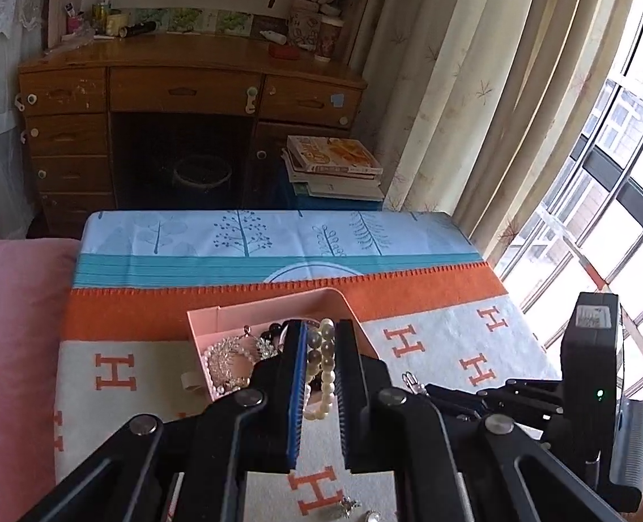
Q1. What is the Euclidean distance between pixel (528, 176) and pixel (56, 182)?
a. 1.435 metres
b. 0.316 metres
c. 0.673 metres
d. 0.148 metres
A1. a.

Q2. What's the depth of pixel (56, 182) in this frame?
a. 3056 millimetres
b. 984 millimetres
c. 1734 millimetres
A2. b.

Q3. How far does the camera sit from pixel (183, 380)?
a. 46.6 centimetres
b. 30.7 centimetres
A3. b.

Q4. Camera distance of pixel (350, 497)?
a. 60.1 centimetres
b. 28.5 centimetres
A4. b.

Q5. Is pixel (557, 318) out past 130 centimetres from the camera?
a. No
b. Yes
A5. a.

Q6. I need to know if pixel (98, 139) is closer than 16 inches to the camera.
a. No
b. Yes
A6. a.

